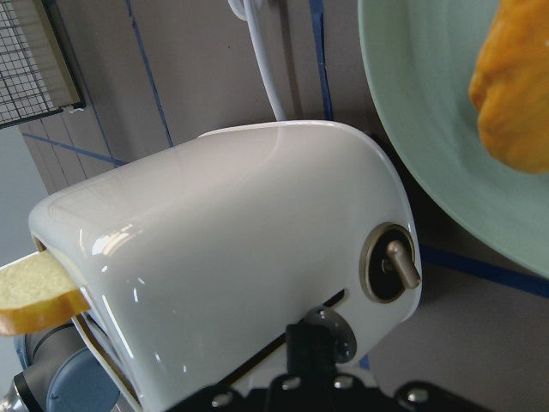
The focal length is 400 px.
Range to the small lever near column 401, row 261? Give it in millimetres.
approx. 183 mm
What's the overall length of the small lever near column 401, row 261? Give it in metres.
approx. 0.024 m
